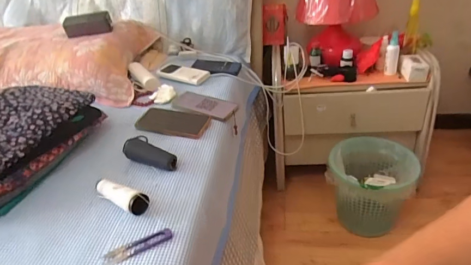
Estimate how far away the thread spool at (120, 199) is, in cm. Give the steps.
Edge pixels: (95, 184), (148, 208)
True span: about 9.5 cm
Span in pixels = sqrt((148 - 95)^2 + (208 - 184)^2) = 58 px
Focal length: about 340 px
Depth = focal length * true span / span in pixels = 340 * 9.5 / 58 = 55.7 cm
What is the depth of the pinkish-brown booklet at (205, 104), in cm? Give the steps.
Edge pixels: (175, 97), (233, 113)
True span: about 14.4 cm
Span in pixels = sqrt((233 - 175)^2 + (113 - 97)^2) = 60 px
Depth = focal length * true span / span in pixels = 340 * 14.4 / 60 = 81.6 cm
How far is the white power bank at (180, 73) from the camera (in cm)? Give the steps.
Edge pixels: (159, 69), (207, 79)
True span: about 13.8 cm
Span in pixels = sqrt((207 - 159)^2 + (79 - 69)^2) = 49 px
Depth = focal length * true span / span in pixels = 340 * 13.8 / 49 = 95.8 cm
